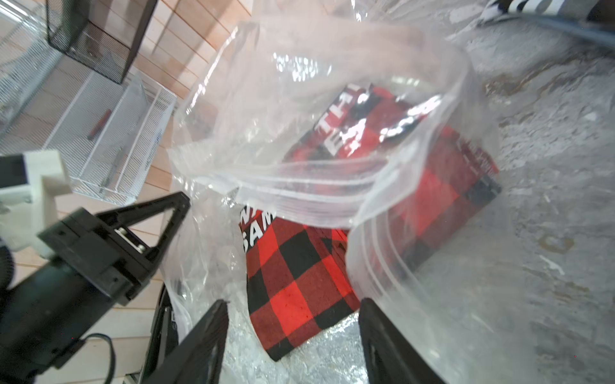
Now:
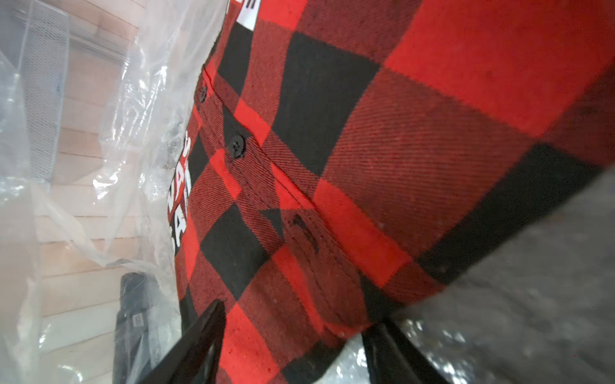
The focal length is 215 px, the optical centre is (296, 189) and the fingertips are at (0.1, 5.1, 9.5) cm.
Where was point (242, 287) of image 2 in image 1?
[301, 273]
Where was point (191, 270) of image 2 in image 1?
[265, 260]
